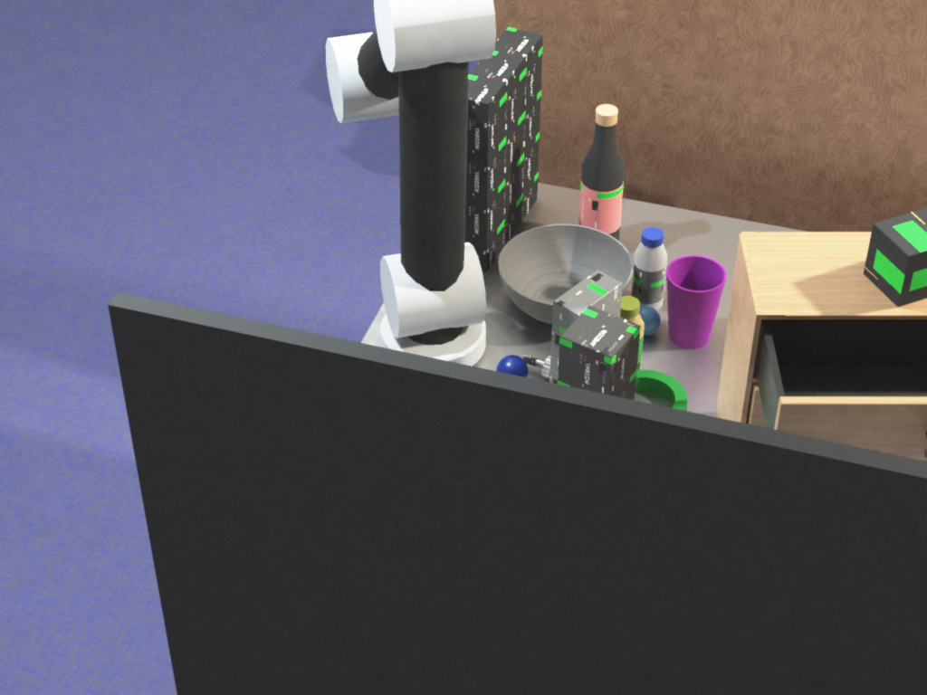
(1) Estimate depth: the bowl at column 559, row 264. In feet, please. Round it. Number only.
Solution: 8
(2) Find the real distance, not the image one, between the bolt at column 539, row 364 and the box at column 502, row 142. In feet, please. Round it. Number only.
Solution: 1
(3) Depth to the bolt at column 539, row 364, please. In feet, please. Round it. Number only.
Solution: 7
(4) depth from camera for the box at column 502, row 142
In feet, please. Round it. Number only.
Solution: 8
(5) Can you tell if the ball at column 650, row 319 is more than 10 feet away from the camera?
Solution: no
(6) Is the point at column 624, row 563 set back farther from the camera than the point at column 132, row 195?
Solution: no
